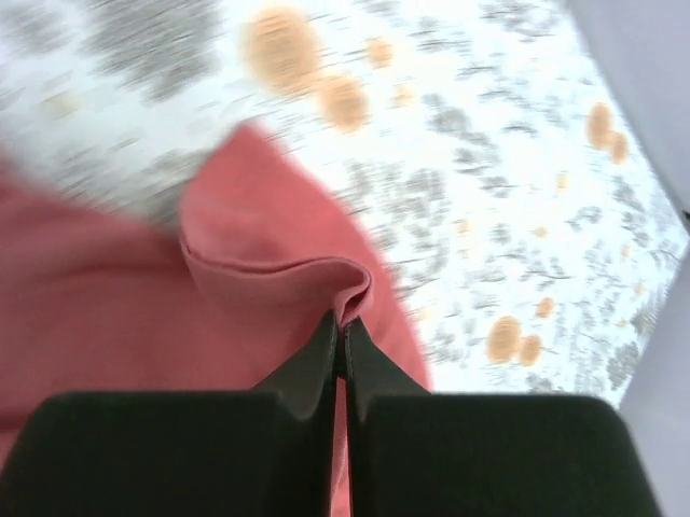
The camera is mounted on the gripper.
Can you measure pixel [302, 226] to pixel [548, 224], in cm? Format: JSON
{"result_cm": 22.7}
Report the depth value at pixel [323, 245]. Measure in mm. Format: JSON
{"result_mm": 223}
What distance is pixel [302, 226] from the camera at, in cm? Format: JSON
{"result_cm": 21.7}
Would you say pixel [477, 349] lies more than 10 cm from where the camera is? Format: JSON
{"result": true}
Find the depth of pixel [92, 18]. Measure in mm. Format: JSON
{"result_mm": 165}
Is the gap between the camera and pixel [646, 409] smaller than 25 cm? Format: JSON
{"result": false}
